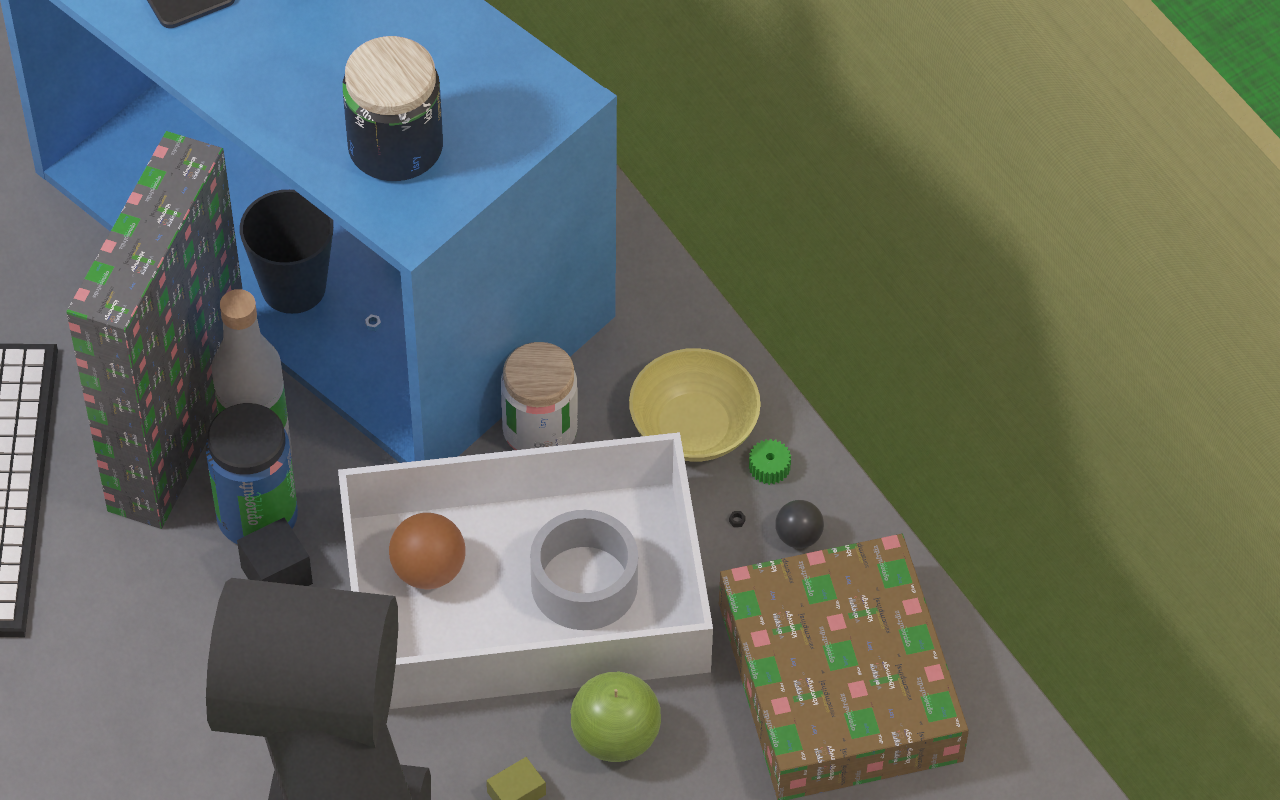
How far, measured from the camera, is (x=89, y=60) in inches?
137.16

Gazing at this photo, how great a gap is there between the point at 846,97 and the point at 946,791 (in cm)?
85.9

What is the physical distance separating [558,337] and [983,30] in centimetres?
47.8

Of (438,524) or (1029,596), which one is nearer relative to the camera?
(438,524)

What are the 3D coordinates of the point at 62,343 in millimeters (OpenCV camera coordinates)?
(-527, -52, 3444)

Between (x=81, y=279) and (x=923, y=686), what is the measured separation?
2.899 ft

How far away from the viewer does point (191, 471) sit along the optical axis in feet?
11.05

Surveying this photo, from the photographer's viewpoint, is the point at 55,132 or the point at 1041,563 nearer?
the point at 55,132

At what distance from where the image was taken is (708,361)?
3.41 meters

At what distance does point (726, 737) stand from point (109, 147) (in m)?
0.84

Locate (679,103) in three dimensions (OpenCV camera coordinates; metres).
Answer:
(0.044, -0.328, 4.180)

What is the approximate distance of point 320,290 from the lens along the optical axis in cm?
343.8

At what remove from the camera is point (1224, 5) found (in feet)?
15.10

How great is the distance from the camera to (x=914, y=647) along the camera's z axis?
321.0cm

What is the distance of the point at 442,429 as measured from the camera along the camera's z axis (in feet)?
10.89

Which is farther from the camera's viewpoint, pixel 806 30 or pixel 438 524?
pixel 806 30

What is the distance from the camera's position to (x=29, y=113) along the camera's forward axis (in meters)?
3.46

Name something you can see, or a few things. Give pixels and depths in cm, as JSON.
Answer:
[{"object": "block", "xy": [517, 783], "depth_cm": 317.2}]
